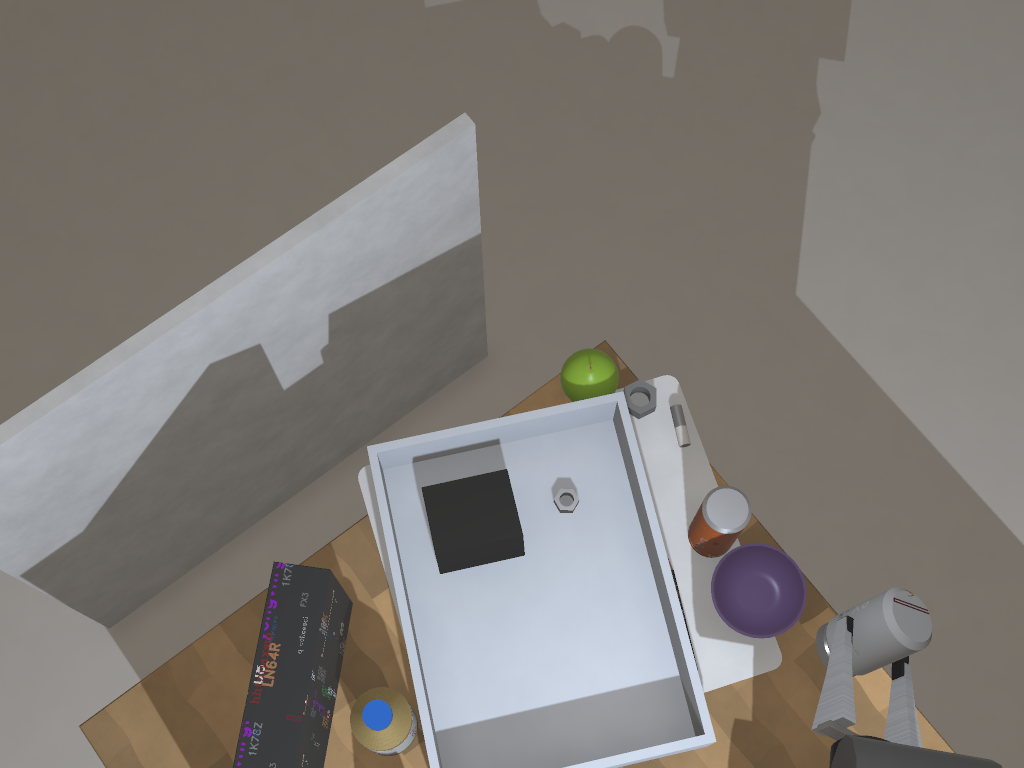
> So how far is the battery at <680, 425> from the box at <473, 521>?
The box at <473, 521> lies at a distance from the battery at <680, 425> of about 0.3 metres.
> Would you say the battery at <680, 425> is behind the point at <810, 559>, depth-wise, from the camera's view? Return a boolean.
false
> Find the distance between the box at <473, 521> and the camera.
From where the picture was taken, the box at <473, 521> is about 1.5 metres away.
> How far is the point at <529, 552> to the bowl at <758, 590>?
A string stretched from the point at <529, 552> to the bowl at <758, 590> would measure 0.3 metres.
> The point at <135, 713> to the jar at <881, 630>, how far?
The estimated distance from the jar at <881, 630> to the point at <135, 713> is 0.8 metres.
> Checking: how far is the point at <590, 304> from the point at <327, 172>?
From the point at <590, 304> to the point at <327, 172> it is 0.5 metres.
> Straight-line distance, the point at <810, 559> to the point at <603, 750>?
The Euclidean distance from the point at <810, 559> to the point at <603, 750> measures 0.8 metres.
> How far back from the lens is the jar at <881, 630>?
Seen from the camera, the jar at <881, 630> lies at a depth of 1.2 metres.
